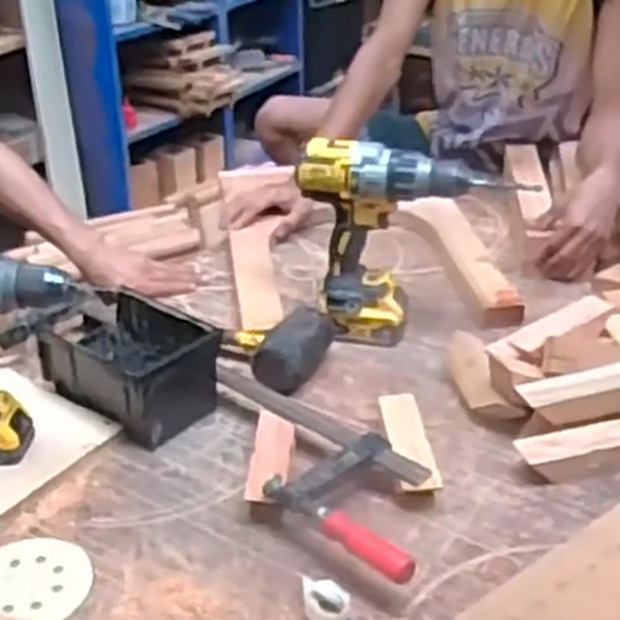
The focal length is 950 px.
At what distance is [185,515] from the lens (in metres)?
0.973

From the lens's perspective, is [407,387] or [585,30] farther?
[585,30]

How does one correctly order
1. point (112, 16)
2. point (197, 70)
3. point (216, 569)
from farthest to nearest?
point (197, 70) > point (112, 16) > point (216, 569)

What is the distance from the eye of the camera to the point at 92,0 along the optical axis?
6.821 feet

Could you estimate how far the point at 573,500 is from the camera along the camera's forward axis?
37.96 inches

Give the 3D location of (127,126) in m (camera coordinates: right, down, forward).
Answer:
(-0.431, -0.433, 2.253)

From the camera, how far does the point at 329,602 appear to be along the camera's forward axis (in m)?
0.846

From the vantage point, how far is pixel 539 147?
1698mm

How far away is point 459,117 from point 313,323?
0.717m

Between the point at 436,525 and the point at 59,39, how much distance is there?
1.602 metres

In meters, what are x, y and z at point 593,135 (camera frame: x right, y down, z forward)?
(0.442, -0.272, 1.499)

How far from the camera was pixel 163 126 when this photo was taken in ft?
7.746

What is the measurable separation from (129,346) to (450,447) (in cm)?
41.3

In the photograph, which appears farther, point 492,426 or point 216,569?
point 492,426

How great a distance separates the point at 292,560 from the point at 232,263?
0.582 meters

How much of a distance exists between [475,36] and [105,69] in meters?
0.918

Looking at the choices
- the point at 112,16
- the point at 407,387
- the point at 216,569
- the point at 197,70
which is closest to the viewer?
the point at 216,569

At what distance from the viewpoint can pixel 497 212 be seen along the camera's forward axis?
5.209 ft

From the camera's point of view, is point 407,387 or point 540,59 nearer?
point 407,387

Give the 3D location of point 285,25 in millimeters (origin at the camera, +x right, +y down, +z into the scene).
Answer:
(-71, -808, 2728)

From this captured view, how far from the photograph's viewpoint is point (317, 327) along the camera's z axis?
1.163m

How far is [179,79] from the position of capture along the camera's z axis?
7.596 feet

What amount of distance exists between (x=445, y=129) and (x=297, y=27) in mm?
1132
